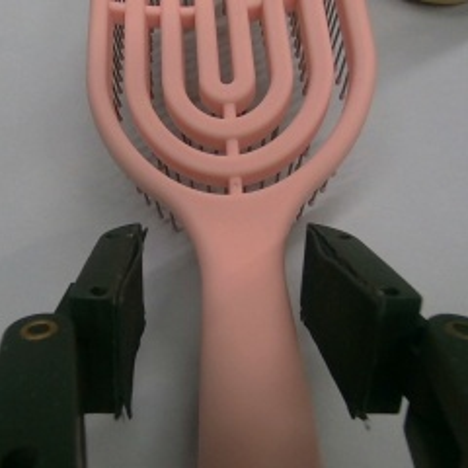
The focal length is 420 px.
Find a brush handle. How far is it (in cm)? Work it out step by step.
Location: (258, 431)
Endpoints: (201, 347), (297, 345)
Span in pixels = √((297 - 201)² + (347 - 345)²) = 96 px
True span ≈ 1.7 cm
Distance = focal length · true span / span in pixels = 420 · 1.7 / 96 = 7.4 cm
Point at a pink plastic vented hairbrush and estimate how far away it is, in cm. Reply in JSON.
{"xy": [211, 110], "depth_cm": 9.7}
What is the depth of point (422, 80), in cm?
14.7
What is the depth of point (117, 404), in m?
0.07
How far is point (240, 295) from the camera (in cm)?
8.0
